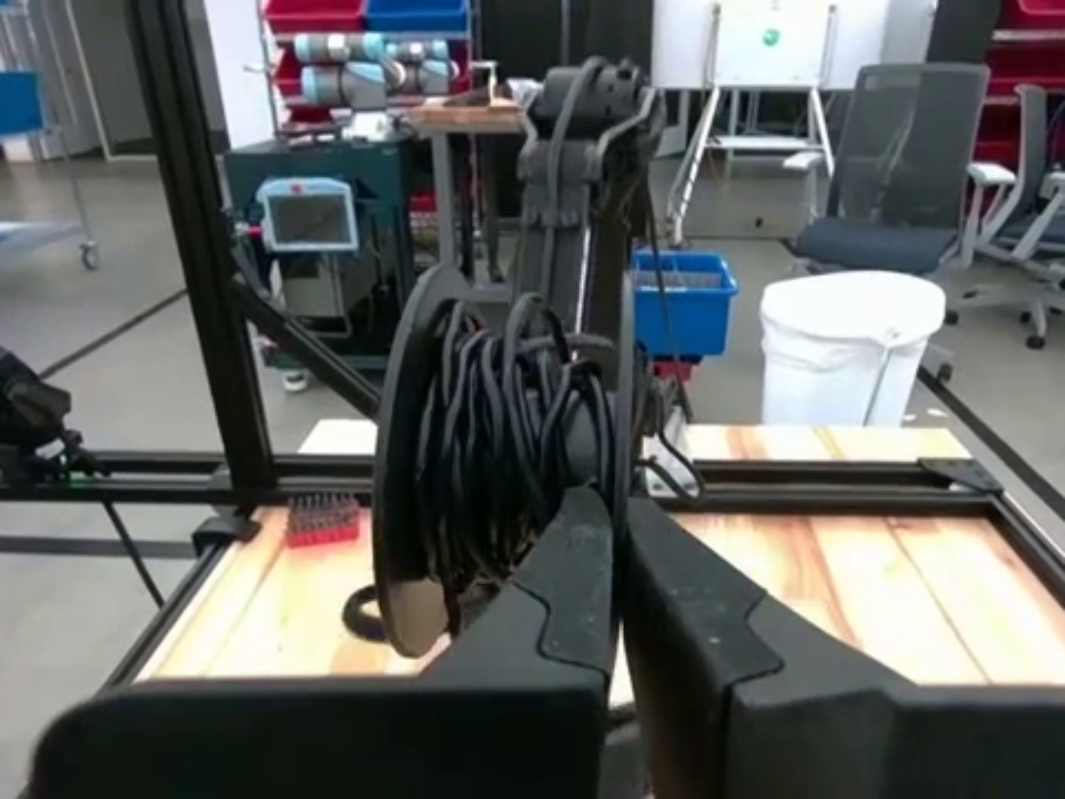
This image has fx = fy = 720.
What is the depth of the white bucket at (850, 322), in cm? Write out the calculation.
Real size: about 39.0 cm
Edges: (764, 348), (924, 348)
Apparent size = 924 - 764 = 160 px
Distance = focal length * real size / apparent size = 720 * 39.0 / 160 = 175.5 cm
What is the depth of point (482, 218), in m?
3.272
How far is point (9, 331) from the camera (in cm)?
317.9
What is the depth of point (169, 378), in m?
2.749
